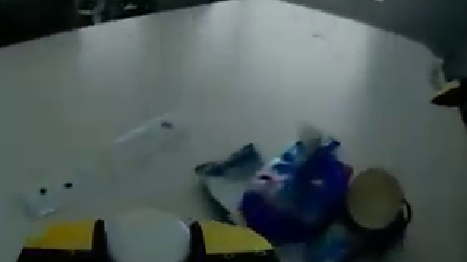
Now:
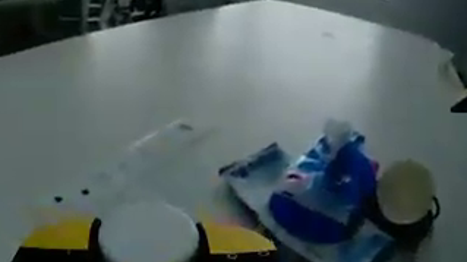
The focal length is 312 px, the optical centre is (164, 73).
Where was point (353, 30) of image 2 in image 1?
[343, 31]
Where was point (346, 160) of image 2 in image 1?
[318, 164]
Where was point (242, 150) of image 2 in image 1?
[220, 149]
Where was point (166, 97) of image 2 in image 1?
[151, 94]
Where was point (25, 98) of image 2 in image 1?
[16, 93]
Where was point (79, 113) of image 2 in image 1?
[67, 108]
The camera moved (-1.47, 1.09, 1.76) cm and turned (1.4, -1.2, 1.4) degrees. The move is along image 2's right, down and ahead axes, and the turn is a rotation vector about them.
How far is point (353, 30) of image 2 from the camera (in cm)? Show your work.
Match in image 1: (343, 31)
Lens distortion: too large to triangulate
Estimated depth ≈ 94.8 cm
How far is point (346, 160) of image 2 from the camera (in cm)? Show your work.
Match in image 1: (318, 164)
Lens distortion: too large to triangulate
Estimated depth ≈ 29.2 cm
